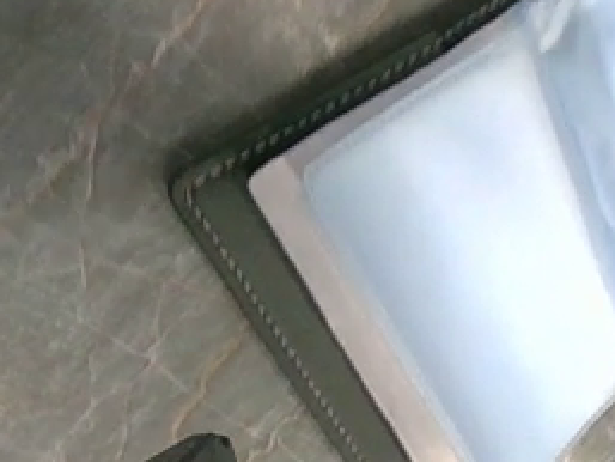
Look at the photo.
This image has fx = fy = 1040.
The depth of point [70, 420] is 21.1 centimeters.
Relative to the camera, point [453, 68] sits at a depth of 19.7 centimeters.
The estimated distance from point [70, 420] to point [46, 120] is 5.8 centimeters.
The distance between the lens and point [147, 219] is 20.3 centimeters.
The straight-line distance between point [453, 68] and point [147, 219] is 6.3 centimeters.
